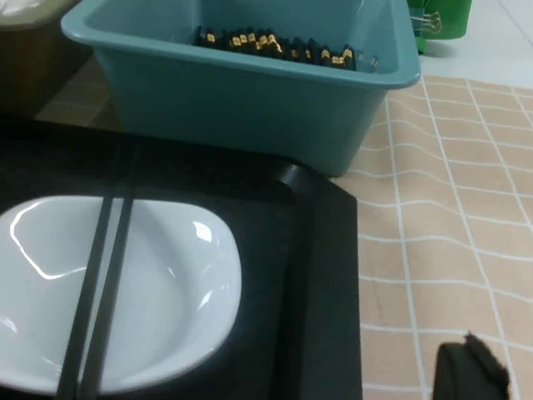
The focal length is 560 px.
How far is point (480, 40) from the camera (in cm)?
72.0
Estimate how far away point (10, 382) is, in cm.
21.6
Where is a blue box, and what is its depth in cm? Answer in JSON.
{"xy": [246, 106], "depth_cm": 37.4}
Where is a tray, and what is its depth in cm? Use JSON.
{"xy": [319, 281], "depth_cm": 29.0}
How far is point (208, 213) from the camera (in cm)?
30.7
